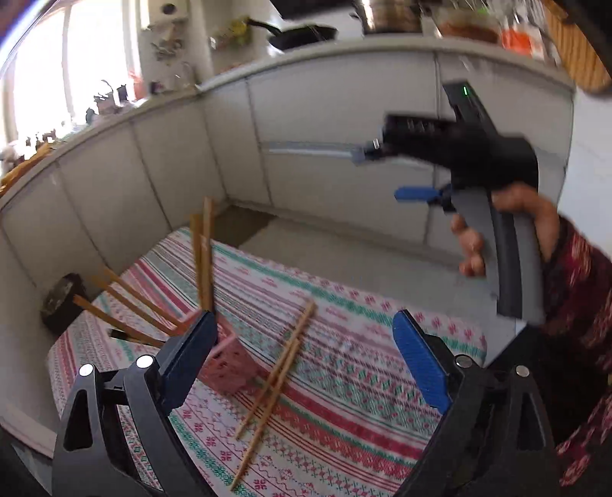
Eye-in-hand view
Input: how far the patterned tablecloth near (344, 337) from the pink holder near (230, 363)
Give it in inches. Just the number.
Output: 6.7
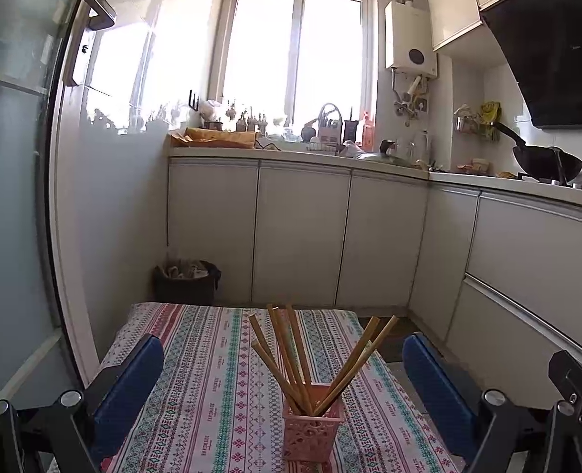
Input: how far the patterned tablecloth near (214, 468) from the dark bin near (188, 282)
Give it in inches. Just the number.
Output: 31.6
